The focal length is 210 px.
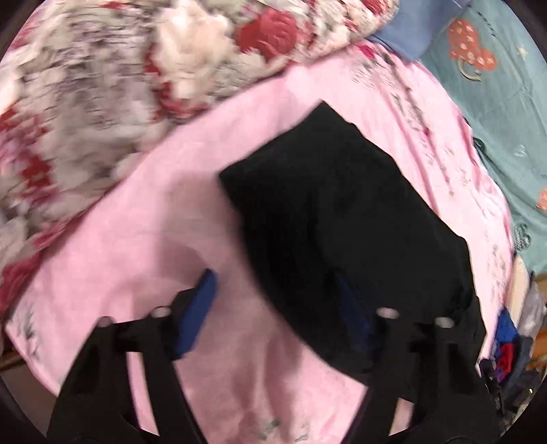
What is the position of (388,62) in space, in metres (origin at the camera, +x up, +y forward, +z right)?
(0.325, 0.304, 0.242)

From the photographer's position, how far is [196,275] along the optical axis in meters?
0.118

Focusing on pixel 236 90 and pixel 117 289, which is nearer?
pixel 117 289

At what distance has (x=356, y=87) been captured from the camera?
0.243 m

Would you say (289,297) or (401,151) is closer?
(289,297)

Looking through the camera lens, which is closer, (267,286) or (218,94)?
(267,286)

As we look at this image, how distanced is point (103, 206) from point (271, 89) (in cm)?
18.1

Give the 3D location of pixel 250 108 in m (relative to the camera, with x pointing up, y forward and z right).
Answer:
(0.098, 0.172, -0.020)

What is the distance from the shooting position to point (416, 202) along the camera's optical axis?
183 millimetres

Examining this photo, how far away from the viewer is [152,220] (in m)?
0.118

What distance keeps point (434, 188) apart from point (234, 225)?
0.950 ft

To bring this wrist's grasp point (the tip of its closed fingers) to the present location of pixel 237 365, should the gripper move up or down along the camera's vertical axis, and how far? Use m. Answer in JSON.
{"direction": "down", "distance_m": 0.055}

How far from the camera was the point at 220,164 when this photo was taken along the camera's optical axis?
14.7 centimetres

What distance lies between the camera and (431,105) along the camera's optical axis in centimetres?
32.7

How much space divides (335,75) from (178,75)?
8.90 inches

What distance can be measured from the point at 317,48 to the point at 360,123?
116 mm

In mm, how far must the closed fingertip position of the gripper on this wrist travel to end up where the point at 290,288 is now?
15

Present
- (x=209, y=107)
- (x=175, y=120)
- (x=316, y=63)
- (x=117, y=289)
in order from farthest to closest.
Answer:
(x=316, y=63) → (x=209, y=107) → (x=175, y=120) → (x=117, y=289)

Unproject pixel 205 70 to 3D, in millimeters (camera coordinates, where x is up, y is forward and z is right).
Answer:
(106, 120, -49)

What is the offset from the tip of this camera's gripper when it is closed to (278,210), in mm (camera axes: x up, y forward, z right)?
(39, 1, 4)

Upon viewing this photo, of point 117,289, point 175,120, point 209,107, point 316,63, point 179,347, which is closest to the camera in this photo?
point 179,347

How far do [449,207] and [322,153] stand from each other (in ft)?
0.876

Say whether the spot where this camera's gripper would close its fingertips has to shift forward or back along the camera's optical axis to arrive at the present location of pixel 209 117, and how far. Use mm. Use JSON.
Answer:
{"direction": "forward", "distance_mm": 25}

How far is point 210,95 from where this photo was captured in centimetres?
15.0

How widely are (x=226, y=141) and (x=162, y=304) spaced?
12.4cm

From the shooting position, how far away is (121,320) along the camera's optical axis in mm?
90

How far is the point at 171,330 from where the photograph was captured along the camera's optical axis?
0.214ft
